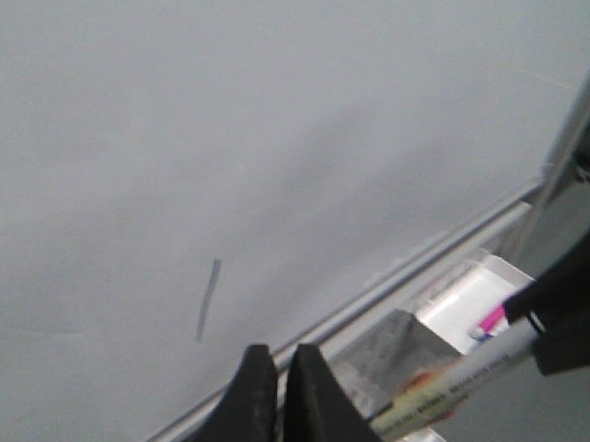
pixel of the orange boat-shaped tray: Not in this picture
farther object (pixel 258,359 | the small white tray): small white tray
